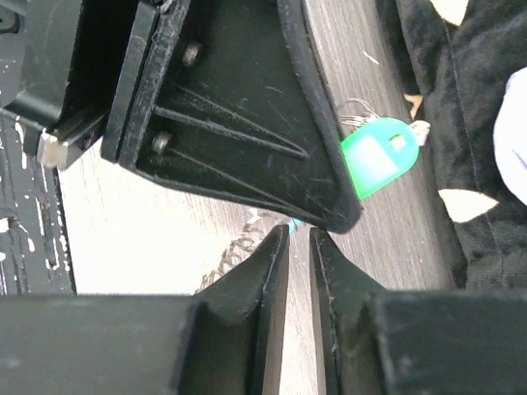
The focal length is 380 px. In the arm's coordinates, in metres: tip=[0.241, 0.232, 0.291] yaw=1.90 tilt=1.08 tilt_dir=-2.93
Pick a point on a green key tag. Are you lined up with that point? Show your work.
Green key tag: at (381, 150)
Going straight down, the gripper lands at: (249, 253)
Error right in the picture ≈ 0.023 m
Error up in the picture ≈ 0.026 m
Picture right, in the arm's axes = (cos(yaw), sin(yaw)) = (cos(1.90), sin(1.90)) = (-0.323, 0.946)
Picture up, in the arm's axes = (-sin(yaw), cos(yaw)) = (-0.946, -0.323)
Move = error right × picture right + error up × picture up = 0.023 × (-0.323, 0.946) + 0.026 × (-0.946, -0.323) = (-0.032, 0.013) m
Target = tip + move = (0.241, 0.232) + (-0.032, 0.013) = (0.209, 0.245) m
Distance to move = √((-0.032)² + 0.013²) = 0.035 m
Lined up (within 0.02 m)? 0.035 ≥ 0.02, so no
